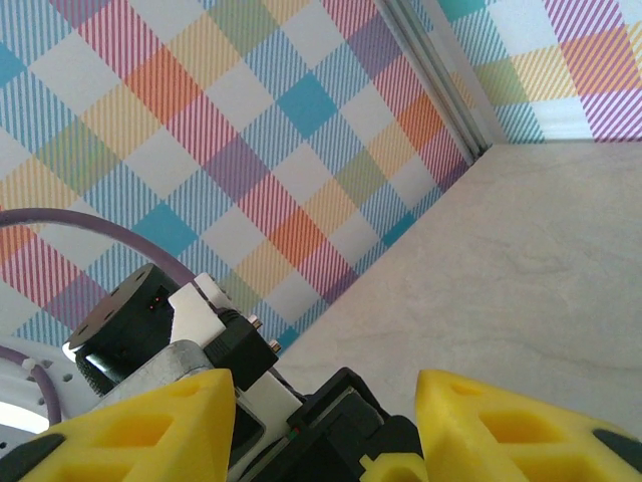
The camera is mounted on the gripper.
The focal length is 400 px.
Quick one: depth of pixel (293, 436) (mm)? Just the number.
150
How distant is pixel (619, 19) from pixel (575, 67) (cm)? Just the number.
8.7
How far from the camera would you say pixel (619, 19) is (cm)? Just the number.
47.9
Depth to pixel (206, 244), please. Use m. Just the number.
0.709
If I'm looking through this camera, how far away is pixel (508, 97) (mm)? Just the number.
701
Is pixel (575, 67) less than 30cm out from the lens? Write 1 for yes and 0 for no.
0
